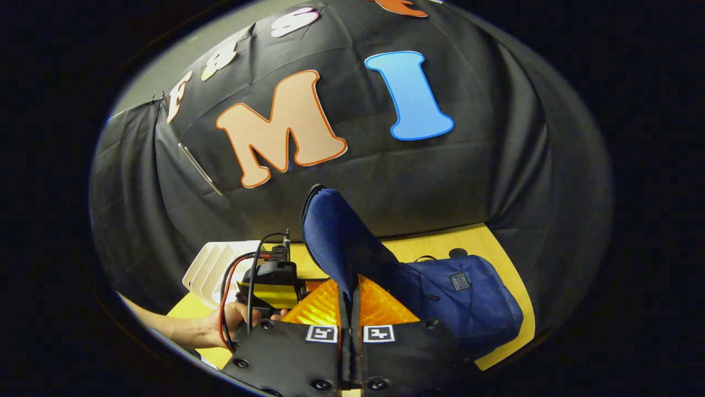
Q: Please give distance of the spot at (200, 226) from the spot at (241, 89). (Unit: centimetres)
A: Approximately 83.2 centimetres
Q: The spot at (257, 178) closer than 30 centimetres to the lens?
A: No
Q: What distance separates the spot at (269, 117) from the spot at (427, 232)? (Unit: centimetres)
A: Approximately 62.6 centimetres
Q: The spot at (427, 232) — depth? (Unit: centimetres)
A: Approximately 55.0 centimetres
